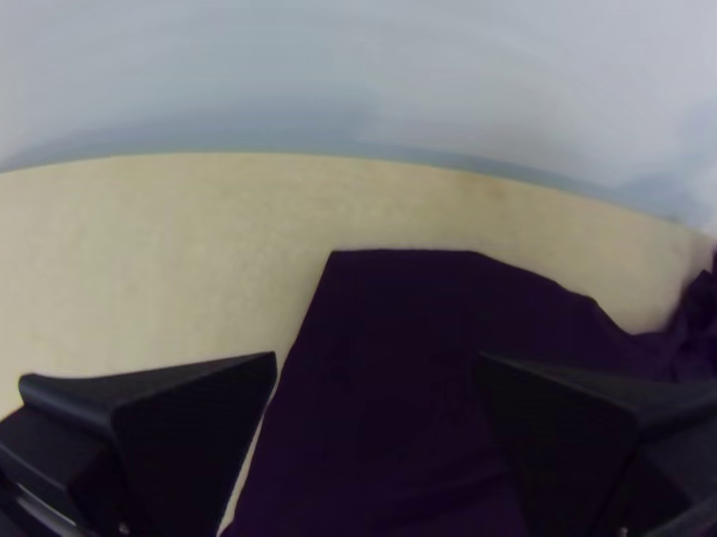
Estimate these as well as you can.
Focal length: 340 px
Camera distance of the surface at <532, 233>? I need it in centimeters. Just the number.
23.8
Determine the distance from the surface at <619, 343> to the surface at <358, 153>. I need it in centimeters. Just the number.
26.3
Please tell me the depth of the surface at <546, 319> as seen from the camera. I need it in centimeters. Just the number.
21.1
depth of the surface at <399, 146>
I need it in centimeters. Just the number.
26.9
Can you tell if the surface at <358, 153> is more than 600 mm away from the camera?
No
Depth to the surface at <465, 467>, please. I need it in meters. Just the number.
0.167
